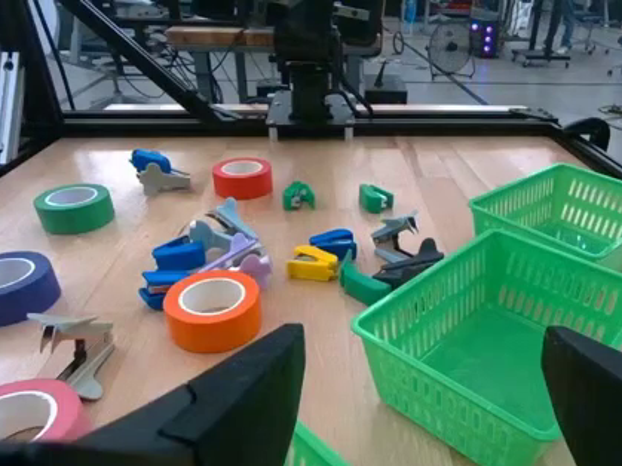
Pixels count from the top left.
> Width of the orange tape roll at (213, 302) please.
58 mm.
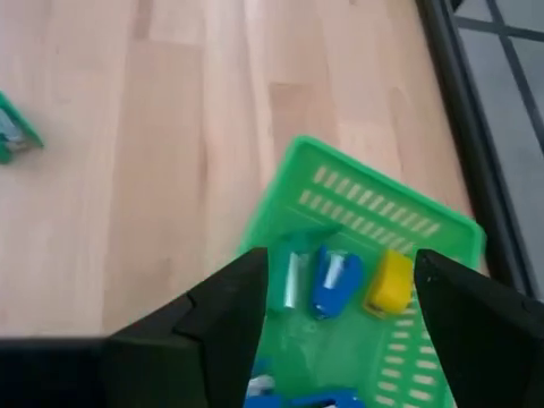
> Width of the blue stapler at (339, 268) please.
26 mm.
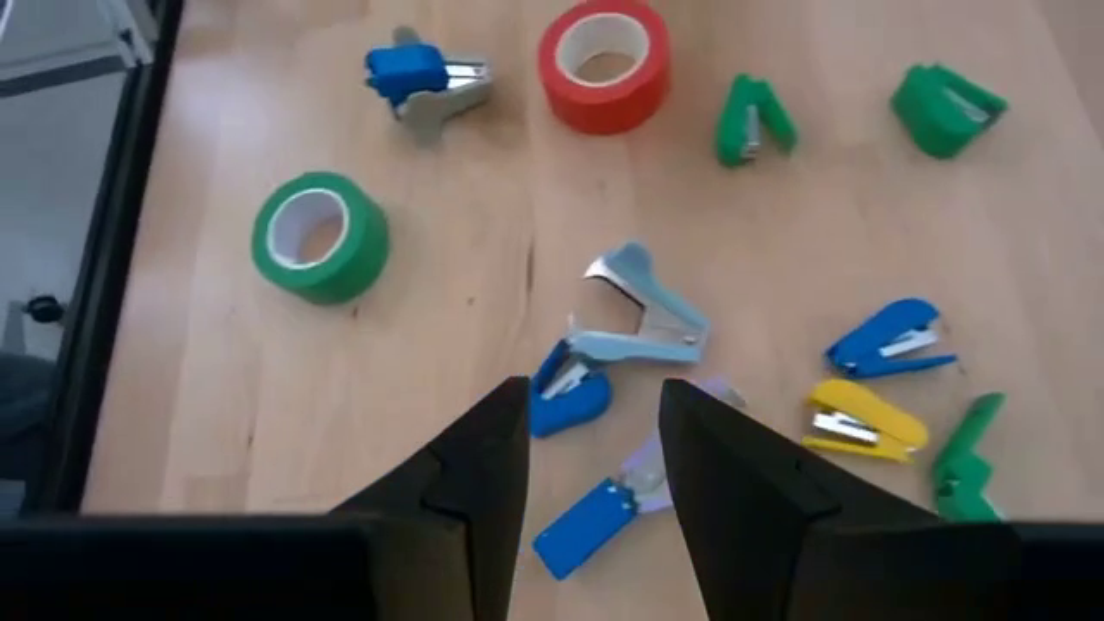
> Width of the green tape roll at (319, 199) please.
65 mm.
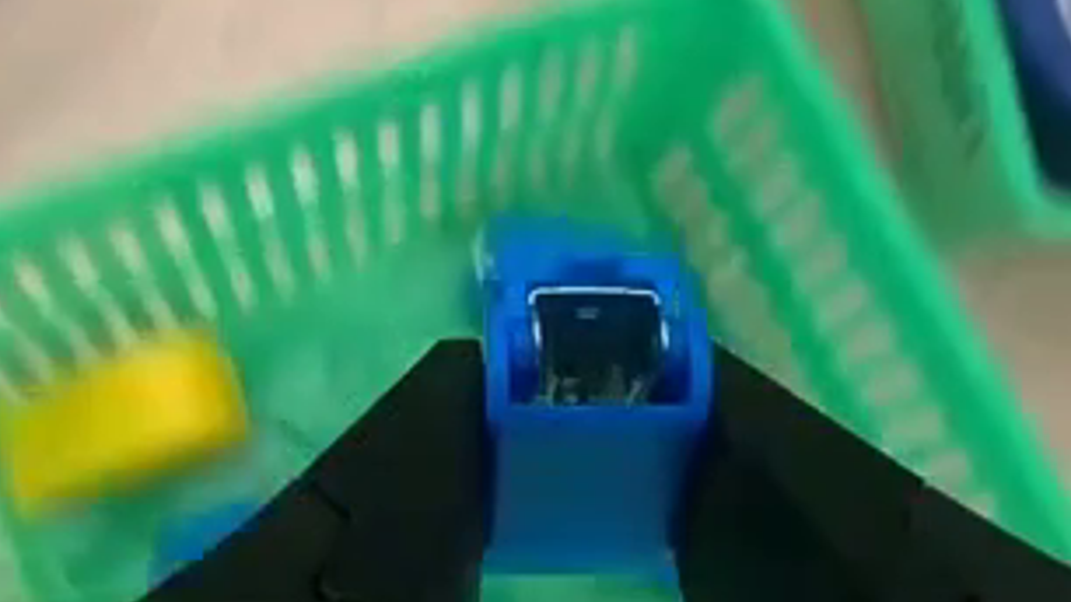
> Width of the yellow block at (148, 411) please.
19 mm.
